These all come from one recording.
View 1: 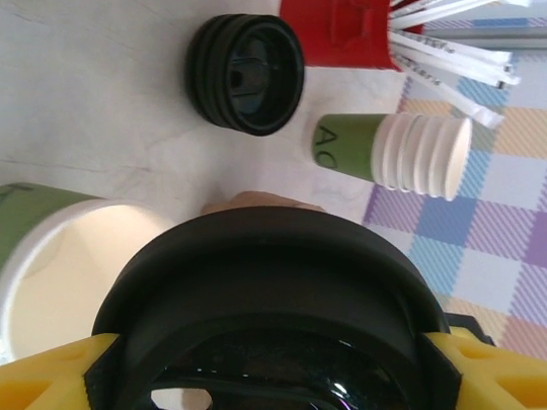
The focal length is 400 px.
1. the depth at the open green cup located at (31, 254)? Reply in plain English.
Relative to the camera, the open green cup located at (31, 254) sits at a depth of 14.2 cm.
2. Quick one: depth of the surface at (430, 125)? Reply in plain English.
The surface at (430, 125) has a depth from the camera of 39.7 cm.
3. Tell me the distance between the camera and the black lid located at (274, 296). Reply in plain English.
In this image, the depth of the black lid located at (274, 296) is roughly 7.6 cm.
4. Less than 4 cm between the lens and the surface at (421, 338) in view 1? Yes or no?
No.
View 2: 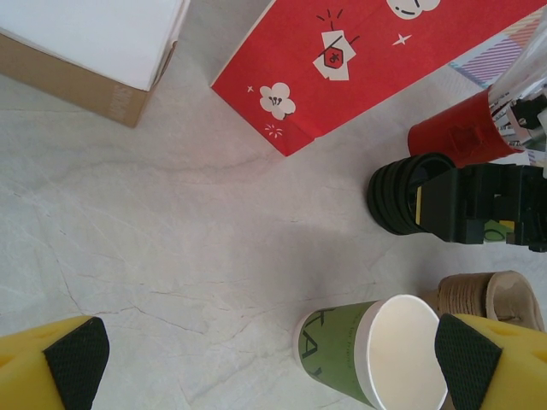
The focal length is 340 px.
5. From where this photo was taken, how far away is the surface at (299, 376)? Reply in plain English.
Measured from the camera, the surface at (299, 376) is 31.0 cm away.
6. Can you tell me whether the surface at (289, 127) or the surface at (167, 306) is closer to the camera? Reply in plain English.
Between the surface at (289, 127) and the surface at (167, 306), the one more in the foreground is the surface at (167, 306).
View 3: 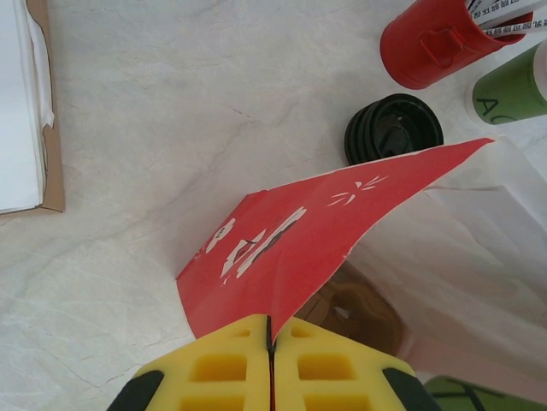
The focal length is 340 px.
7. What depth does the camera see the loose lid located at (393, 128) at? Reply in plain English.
From where the picture was taken, the loose lid located at (393, 128) is about 34.8 cm away.
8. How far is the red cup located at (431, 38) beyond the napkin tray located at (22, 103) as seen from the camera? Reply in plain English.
The difference in camera distance, the red cup located at (431, 38) minus the napkin tray located at (22, 103), is 9.9 cm.
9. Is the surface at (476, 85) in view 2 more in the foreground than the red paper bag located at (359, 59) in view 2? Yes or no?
No.
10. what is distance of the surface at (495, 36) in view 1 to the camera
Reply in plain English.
The z-distance from the camera to the surface at (495, 36) in view 1 is 71.4 cm.
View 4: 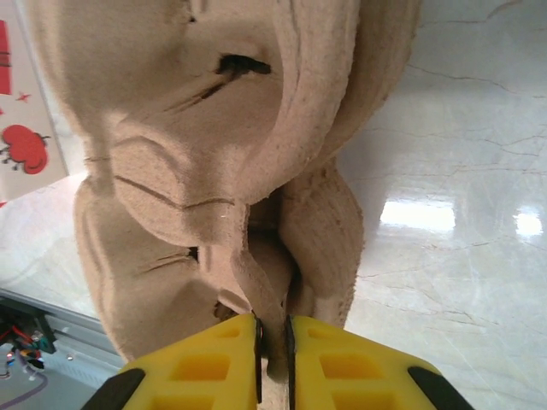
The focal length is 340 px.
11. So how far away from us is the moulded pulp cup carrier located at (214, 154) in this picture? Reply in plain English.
The moulded pulp cup carrier located at (214, 154) lies at roughly 8.5 cm from the camera.
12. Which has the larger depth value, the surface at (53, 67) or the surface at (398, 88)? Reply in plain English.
For the surface at (53, 67) versus the surface at (398, 88), the deeper object is the surface at (398, 88).
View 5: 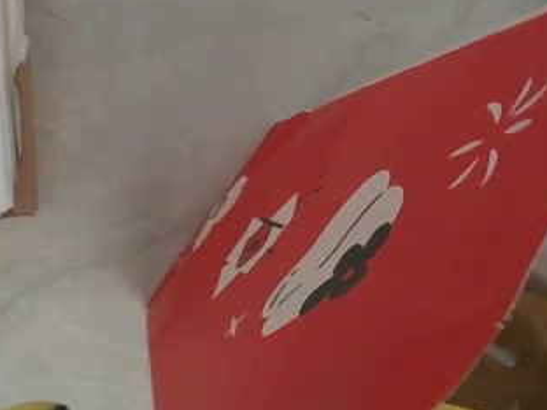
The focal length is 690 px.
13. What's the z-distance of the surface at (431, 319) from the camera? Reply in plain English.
The estimated depth of the surface at (431, 319) from the camera is 8.6 cm.
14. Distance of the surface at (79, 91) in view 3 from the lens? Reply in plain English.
The surface at (79, 91) in view 3 is at a depth of 29.9 cm.
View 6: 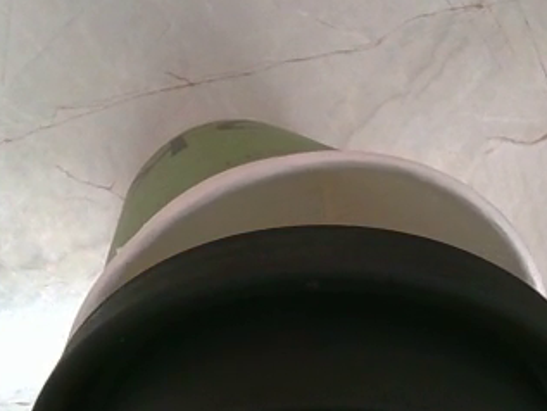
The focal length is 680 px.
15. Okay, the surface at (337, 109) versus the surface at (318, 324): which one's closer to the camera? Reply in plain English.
Of the two, the surface at (337, 109) and the surface at (318, 324), the one nearest the camera is the surface at (318, 324).
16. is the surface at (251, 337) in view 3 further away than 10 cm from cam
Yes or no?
No.
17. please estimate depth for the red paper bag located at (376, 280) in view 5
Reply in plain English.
In camera coordinates, the red paper bag located at (376, 280) in view 5 has a depth of 10.9 cm.
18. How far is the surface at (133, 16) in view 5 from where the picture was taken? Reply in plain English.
The picture puts the surface at (133, 16) in view 5 at a depth of 32.4 cm.
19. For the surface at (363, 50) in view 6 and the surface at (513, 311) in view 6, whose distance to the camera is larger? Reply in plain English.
Of the surface at (363, 50) in view 6 and the surface at (513, 311) in view 6, the one farther from the camera is the surface at (363, 50) in view 6.
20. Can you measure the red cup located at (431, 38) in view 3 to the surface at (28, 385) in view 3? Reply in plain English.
The red cup located at (431, 38) in view 3 and the surface at (28, 385) in view 3 sit about 48.3 cm from each other.
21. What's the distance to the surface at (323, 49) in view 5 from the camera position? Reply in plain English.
The surface at (323, 49) in view 5 lies at roughly 34.2 cm from the camera.
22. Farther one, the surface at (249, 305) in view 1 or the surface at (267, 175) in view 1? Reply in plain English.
From the camera's viewpoint, the farther of the surface at (249, 305) in view 1 and the surface at (267, 175) in view 1 is the surface at (267, 175) in view 1.
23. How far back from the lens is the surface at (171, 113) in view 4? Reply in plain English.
Along the camera's viewing axis, the surface at (171, 113) in view 4 is 9.7 cm out.
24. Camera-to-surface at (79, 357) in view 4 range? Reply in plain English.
In camera coordinates, the surface at (79, 357) in view 4 has a depth of 42.7 cm.
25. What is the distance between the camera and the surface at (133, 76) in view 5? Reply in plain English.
Seen from the camera, the surface at (133, 76) in view 5 lies at a depth of 32.5 cm.
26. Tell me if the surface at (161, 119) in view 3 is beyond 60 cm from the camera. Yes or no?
No.
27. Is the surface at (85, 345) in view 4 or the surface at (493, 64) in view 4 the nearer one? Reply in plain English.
The nearer to the camera, of the surface at (85, 345) in view 4 and the surface at (493, 64) in view 4, is the surface at (493, 64) in view 4.
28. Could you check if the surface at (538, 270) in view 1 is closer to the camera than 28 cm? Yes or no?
No.
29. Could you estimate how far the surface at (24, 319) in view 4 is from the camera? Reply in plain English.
Relative to the camera, the surface at (24, 319) in view 4 sits at a depth of 42.9 cm.
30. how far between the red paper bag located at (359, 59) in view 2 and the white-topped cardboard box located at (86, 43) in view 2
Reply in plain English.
The estimated distance from the white-topped cardboard box located at (86, 43) in view 2 to the red paper bag located at (359, 59) in view 2 is 19.3 cm.
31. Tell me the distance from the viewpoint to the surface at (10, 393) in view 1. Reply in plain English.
Along the camera's viewing axis, the surface at (10, 393) in view 1 is 6.9 cm out.
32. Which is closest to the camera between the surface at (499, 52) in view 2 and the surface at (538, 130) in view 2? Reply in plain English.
Comparing how far the surface at (499, 52) in view 2 and the surface at (538, 130) in view 2 are from the camera, the nearer is the surface at (538, 130) in view 2.
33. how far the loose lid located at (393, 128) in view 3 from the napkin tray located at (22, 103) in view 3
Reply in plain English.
The real-world distance between the loose lid located at (393, 128) in view 3 and the napkin tray located at (22, 103) in view 3 is approximately 32.5 cm.
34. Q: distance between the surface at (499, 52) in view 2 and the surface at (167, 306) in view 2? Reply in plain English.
From the surface at (499, 52) in view 2 to the surface at (167, 306) in view 2 it is 74.1 cm.
